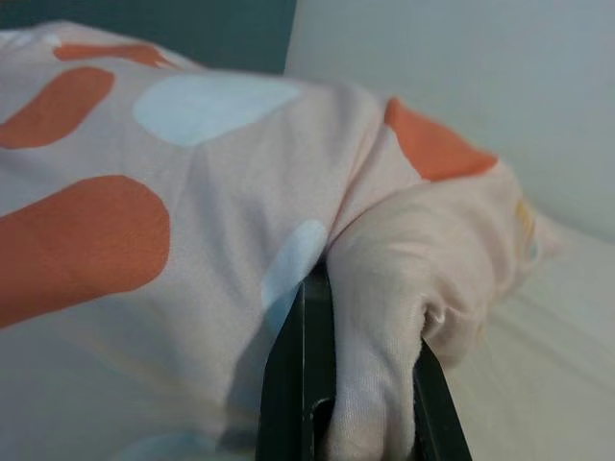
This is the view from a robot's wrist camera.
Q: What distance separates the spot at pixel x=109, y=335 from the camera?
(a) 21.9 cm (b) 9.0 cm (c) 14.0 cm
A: (b) 9.0 cm
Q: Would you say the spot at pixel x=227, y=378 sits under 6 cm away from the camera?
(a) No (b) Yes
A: (a) No
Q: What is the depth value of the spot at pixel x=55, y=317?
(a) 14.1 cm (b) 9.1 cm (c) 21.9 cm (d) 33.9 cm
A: (b) 9.1 cm
